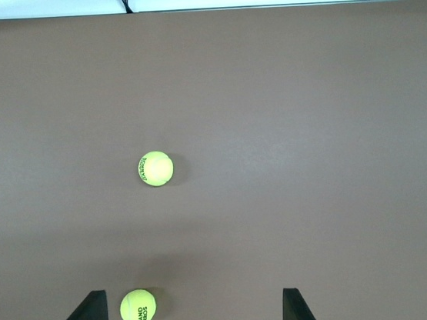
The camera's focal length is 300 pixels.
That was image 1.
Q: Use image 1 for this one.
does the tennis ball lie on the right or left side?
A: left
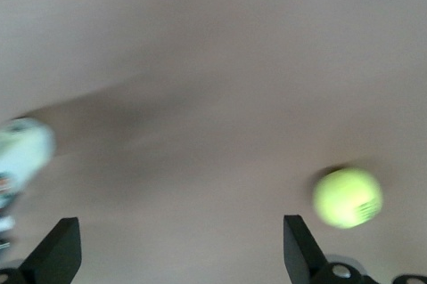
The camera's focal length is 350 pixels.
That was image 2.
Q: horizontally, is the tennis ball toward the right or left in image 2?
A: right
